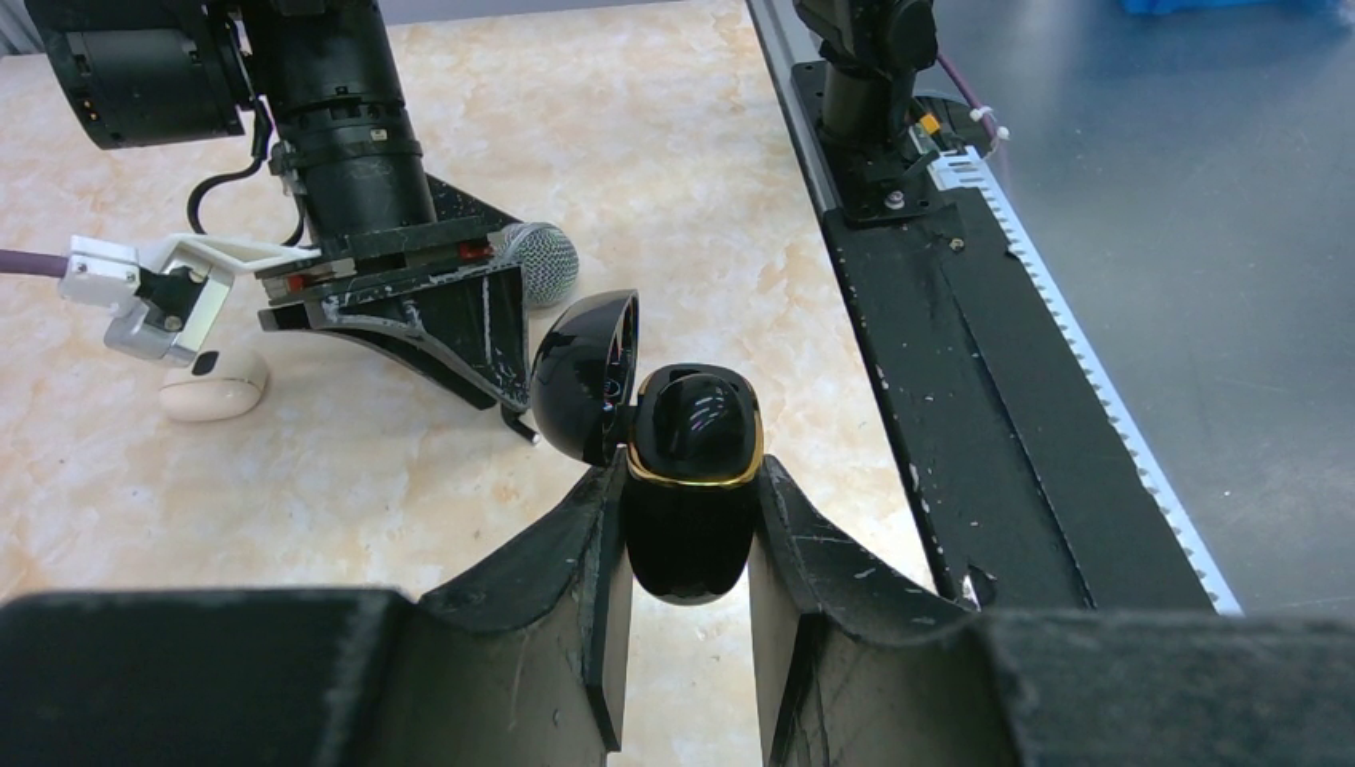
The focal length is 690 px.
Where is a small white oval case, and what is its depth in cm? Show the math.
Pixel: (213, 390)
Edge pixels: (214, 352), (214, 419)
Span in the image = 419 − 352 = 67 px
Actual span ≈ 3.9 cm
Distance = focal length × actual span ÷ span in the image = 690 × 3.9 ÷ 67 = 40.2 cm
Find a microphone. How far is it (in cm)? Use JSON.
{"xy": [556, 278], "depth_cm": 41.3}
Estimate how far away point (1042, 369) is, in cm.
39.5
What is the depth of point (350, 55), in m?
0.290
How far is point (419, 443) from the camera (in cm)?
38.3
